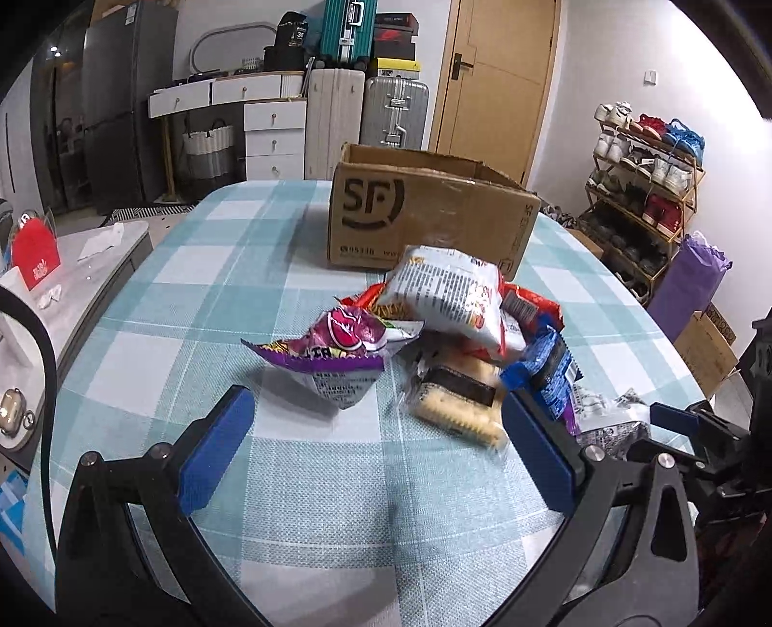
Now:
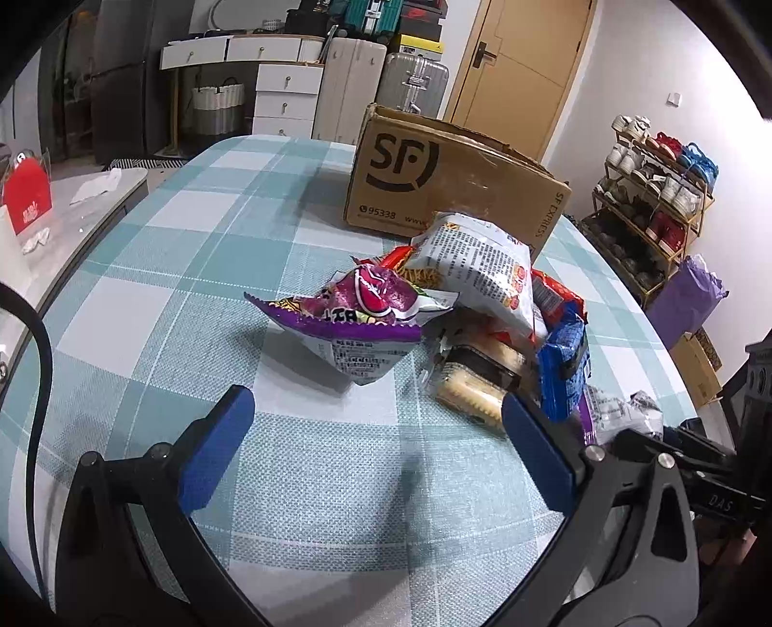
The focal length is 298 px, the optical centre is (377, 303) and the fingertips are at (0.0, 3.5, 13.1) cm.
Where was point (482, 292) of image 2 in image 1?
[448, 316]
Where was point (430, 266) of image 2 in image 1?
[399, 300]
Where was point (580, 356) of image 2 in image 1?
[555, 365]
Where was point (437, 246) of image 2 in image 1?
[403, 281]
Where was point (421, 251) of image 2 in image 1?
[390, 287]
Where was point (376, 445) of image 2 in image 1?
[361, 460]
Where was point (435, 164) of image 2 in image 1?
[403, 199]
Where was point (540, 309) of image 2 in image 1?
[518, 321]
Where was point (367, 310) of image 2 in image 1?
[341, 346]
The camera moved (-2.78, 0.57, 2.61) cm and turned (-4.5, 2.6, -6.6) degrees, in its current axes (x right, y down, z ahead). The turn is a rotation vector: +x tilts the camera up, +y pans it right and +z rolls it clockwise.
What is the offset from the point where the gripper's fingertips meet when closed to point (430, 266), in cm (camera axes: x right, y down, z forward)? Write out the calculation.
In image 1: (399, 300)
Lens distortion: small
Without the rotation = (399, 300) rotated by (4.5, -2.6, 6.6) degrees = (387, 278)
Disparity in x = 387 - 430 = -43 px
Pixels from centre = 387 - 377 = 10 px
Depth = (focal length * move right - pixels from centre * move ahead) / disparity = (298 * (-2.78) - 10 * 2.61) / (-43) = (-828.44 - 26.1) / (-43) = -854.54 / (-43) = 19.9 cm
Right of the camera = (x - centre x) * depth / focal length = (430 - 377) * 19.9 / 298 = 3.5 cm
Down from the camera = (y - centre y) * depth / focal length = (266 - 303) * 19.9 / 298 = -2.5 cm
From the fingertips = (right, down, depth) - fingertips = (3.5, -2.5, 19.9) - (0.0, 3.5, 13.1) = (3.5, -6.0, 6.8) cm
Between the fingers? no
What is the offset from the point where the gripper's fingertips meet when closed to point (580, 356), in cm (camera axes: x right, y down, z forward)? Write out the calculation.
In image 1: (555, 365)
Lens distortion: too large to triangulate
Estimated depth ~ 17.2 cm
Right of the camera ~ 14.3 cm
Down from the camera ~ 3.8 cm
From the fingertips = (right, down, depth) - fingertips = (14.3, 3.8, 17.2) - (0.0, 3.5, 13.1) = (14.3, 0.3, 4.1) cm
Between the fingers? no
